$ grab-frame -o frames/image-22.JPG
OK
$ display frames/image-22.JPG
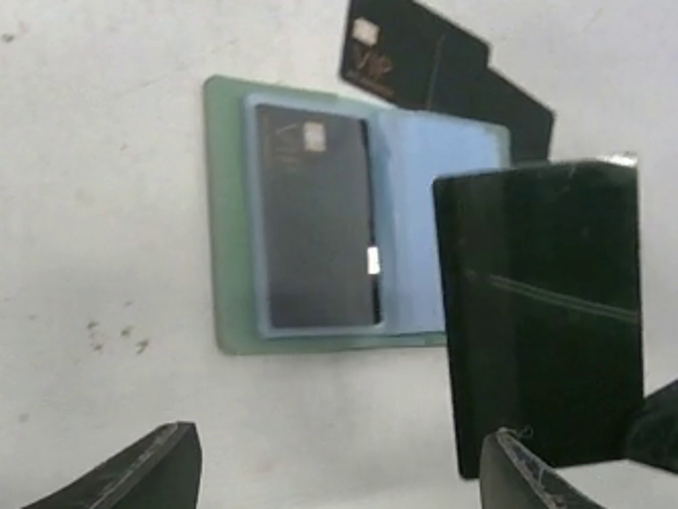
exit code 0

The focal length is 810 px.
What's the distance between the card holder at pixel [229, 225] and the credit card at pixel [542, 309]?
Roughly 13.6 centimeters.
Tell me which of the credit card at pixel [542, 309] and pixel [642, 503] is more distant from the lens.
Pixel [642, 503].
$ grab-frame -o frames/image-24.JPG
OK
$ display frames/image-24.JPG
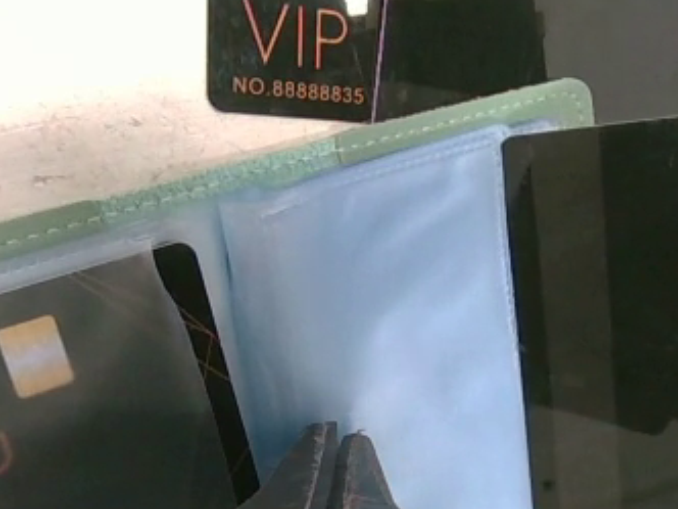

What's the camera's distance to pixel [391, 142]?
Roughly 15.1 centimeters.
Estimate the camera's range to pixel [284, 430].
Roughly 14.7 centimeters.
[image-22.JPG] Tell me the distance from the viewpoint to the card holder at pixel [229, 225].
Roughly 30.2 centimeters.
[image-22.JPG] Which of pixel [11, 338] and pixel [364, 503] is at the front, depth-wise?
Pixel [11, 338].
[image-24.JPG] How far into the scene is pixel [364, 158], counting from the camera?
Roughly 14.9 centimeters.
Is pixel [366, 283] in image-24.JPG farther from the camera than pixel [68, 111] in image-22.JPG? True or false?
False.
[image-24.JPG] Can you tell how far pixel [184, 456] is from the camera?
Roughly 13.9 centimeters.
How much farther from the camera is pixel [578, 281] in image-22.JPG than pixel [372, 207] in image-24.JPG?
5.8 centimeters.
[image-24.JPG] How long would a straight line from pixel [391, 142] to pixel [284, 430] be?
Roughly 5.7 centimeters.
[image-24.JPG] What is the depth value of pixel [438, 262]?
Roughly 15.5 centimeters.
